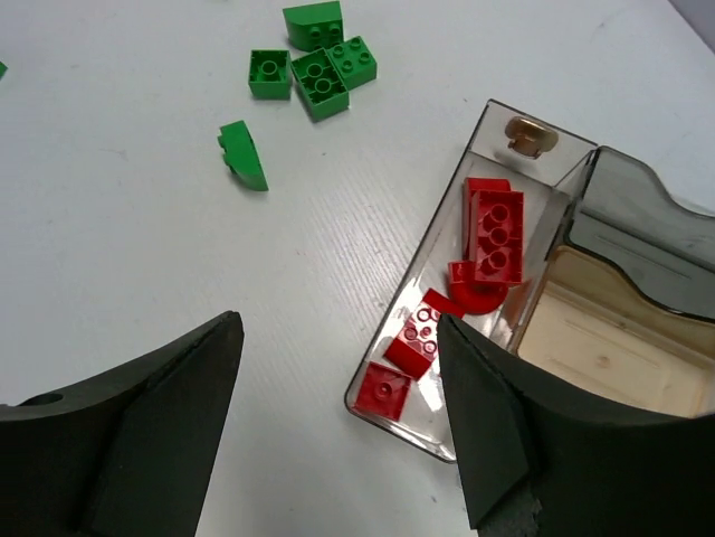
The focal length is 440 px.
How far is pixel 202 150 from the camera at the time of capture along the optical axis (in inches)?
14.25

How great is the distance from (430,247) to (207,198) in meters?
0.183

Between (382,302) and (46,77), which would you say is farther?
(46,77)

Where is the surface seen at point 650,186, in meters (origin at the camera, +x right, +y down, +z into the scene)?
(0.202, -0.061, 0.298)

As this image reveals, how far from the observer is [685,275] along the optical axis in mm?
332

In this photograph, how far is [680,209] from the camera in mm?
303

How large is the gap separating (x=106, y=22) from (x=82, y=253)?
21.7cm

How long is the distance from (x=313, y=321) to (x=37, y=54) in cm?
34.6

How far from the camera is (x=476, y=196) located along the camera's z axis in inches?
11.91

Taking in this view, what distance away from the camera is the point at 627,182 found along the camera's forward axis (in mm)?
306

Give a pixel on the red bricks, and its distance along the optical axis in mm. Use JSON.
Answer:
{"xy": [497, 229], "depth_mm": 296}

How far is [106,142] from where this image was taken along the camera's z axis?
36.5 cm

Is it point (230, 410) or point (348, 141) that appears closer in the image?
point (230, 410)

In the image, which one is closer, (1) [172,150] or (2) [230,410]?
(2) [230,410]

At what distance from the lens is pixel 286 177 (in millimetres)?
356

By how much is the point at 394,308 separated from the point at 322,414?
0.094 metres

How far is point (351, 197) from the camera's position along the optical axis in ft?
1.152

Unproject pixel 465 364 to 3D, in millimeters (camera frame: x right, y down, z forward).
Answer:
(28, 23, 115)
